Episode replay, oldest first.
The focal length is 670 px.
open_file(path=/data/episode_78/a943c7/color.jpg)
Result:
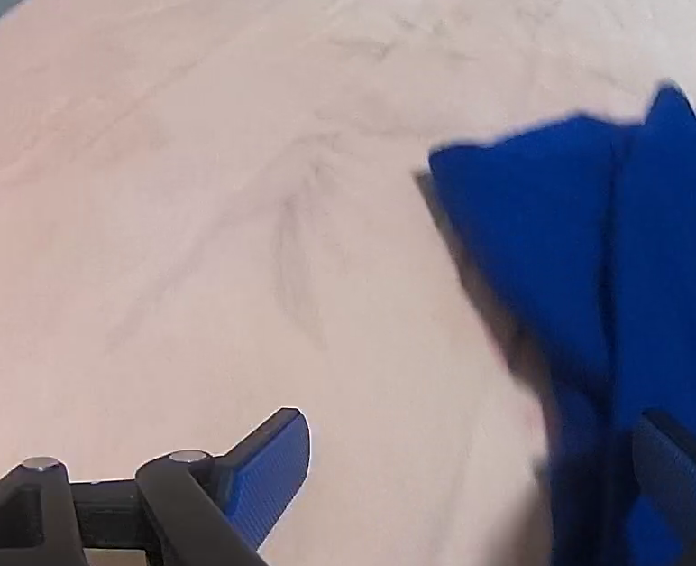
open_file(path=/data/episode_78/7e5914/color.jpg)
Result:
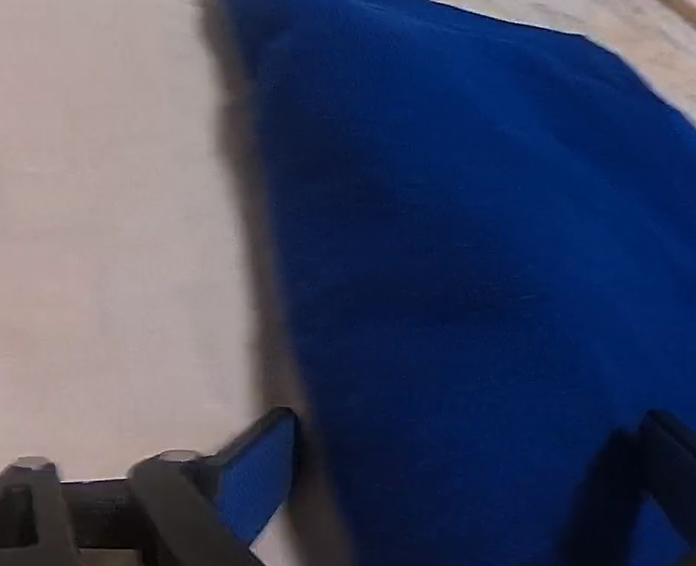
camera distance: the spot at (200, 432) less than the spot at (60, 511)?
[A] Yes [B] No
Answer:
B
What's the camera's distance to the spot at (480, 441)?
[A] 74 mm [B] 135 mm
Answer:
B
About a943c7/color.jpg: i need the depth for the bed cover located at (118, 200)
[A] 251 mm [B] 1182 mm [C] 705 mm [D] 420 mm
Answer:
A
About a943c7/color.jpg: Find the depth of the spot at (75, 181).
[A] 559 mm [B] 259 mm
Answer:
B
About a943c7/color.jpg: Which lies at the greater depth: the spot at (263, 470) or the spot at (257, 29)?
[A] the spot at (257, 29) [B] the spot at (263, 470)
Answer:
A
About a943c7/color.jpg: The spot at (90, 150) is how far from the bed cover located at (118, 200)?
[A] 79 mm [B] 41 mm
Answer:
B
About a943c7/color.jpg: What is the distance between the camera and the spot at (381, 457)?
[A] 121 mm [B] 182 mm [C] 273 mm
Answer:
B
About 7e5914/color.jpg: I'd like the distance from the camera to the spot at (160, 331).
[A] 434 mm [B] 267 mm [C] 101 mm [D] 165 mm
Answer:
D
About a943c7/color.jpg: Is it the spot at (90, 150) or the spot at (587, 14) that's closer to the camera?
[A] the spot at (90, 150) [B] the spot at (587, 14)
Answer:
A
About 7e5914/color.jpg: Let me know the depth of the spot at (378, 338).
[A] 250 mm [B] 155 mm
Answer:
B
